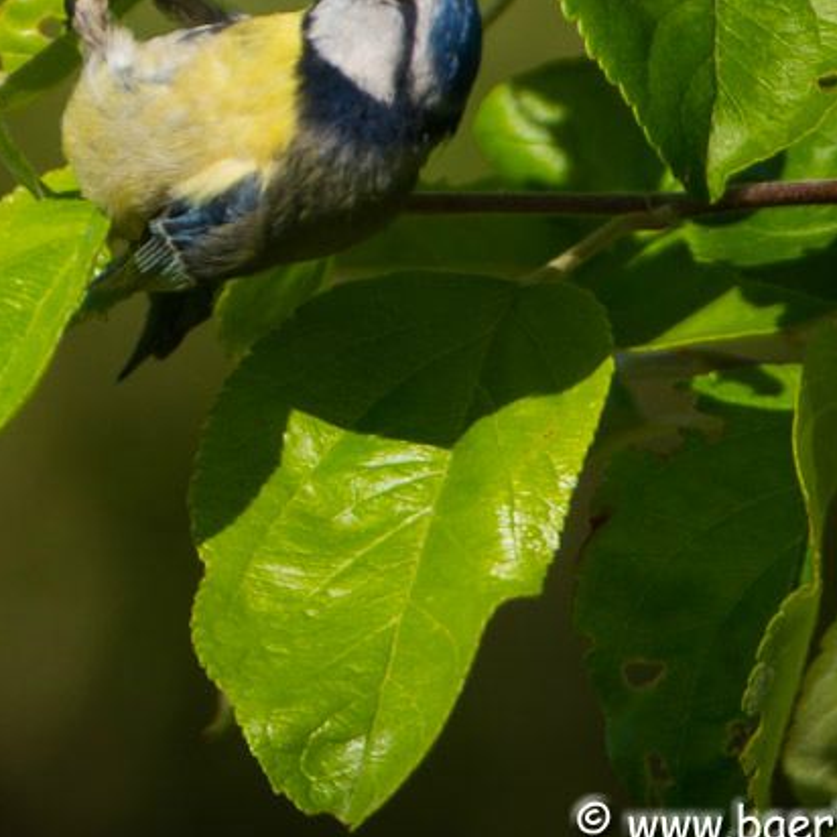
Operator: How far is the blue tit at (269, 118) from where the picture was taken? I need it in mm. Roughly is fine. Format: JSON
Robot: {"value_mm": 439}
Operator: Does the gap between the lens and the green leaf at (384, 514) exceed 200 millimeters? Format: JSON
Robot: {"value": true}
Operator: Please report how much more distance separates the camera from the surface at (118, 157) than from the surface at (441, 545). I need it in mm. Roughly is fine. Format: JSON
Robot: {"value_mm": 84}
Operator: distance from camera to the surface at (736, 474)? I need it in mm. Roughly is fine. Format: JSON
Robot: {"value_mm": 383}
